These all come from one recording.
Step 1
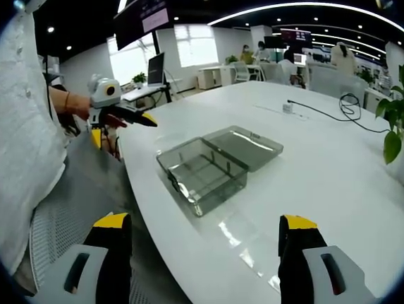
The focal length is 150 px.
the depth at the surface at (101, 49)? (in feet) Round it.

Approximately 10 feet

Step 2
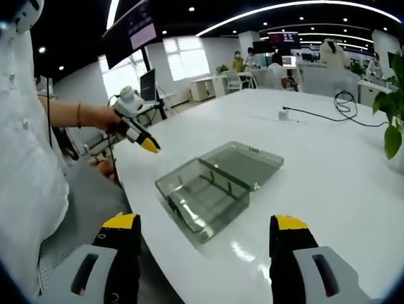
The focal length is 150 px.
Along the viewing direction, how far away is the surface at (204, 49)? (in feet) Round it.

Approximately 16 feet

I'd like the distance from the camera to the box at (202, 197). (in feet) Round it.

Approximately 1 foot

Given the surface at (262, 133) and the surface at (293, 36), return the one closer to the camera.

The surface at (262, 133)

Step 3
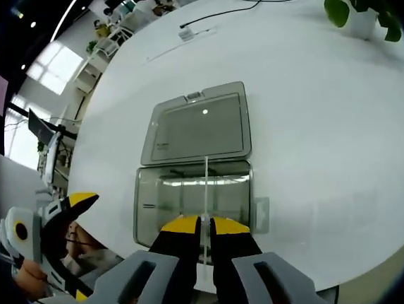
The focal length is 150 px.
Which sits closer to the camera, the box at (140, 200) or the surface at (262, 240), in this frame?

The surface at (262, 240)

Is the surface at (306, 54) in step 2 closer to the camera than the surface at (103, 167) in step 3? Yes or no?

No

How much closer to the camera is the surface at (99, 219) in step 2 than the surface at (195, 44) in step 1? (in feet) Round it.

14 feet

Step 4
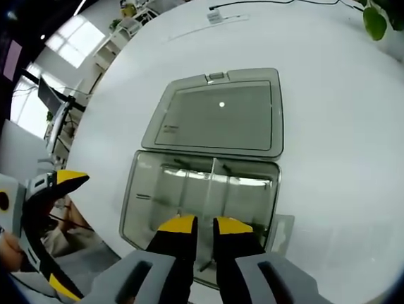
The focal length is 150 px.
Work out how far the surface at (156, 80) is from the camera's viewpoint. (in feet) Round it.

Approximately 1 foot

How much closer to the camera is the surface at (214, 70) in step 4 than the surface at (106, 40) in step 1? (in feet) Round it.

9 feet

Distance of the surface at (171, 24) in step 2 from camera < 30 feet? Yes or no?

Yes

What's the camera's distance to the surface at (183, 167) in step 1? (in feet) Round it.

Approximately 1 foot

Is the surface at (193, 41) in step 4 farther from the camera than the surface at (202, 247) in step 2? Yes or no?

Yes

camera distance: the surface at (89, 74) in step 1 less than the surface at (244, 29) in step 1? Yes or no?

Yes

